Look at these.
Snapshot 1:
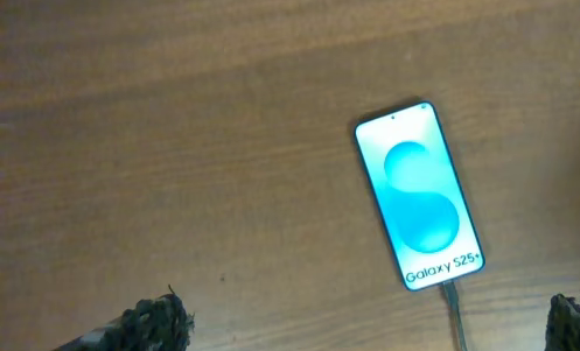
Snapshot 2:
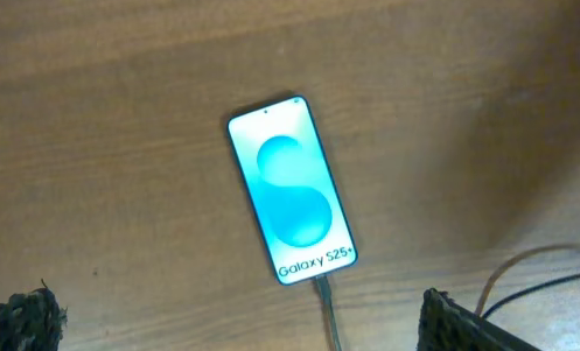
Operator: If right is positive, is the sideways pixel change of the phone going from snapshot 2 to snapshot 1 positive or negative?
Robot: positive
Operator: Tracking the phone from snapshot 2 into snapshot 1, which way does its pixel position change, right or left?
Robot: right
